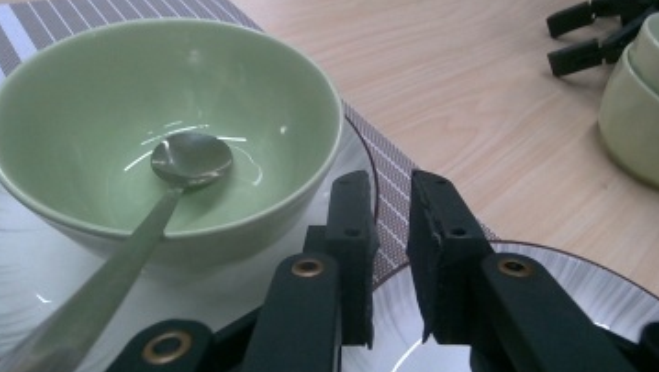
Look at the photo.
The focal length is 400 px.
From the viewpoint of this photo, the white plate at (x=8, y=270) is 16.5 centimeters away.
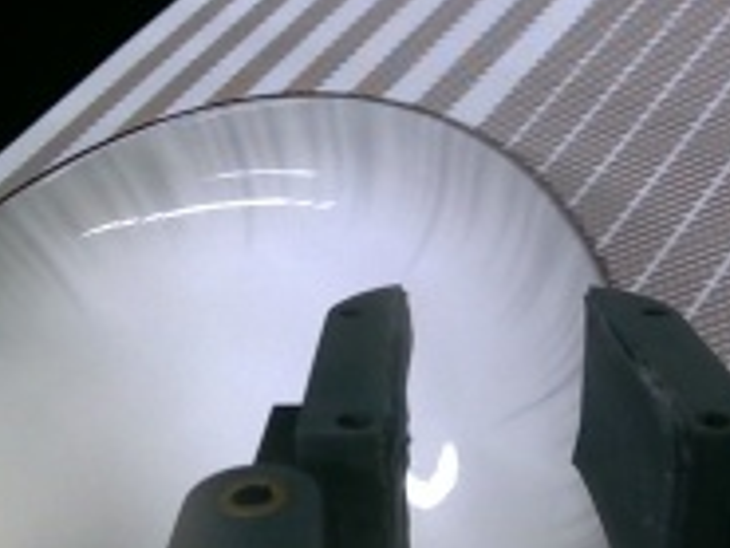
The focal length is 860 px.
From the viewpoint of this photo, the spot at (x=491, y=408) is 16.0 centimeters away.
